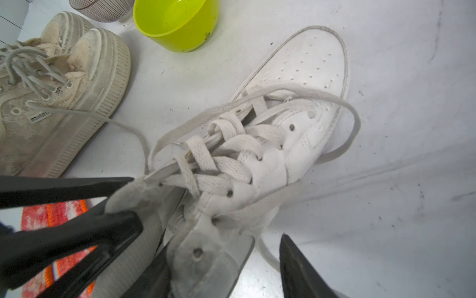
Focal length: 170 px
The arm's lateral step to align the jaws with the beige sneaker at (80, 81) is 21cm left.
Compared with the fingertips, the shoe at (270, 131) sits off to the side by 2cm right.
The approach depth from the fingertips to the shoe at (270, 131) is about 3cm.
The up/down move of the end effector in its own frame that lines it up with the beige sneaker at (80, 81) is 6cm up.
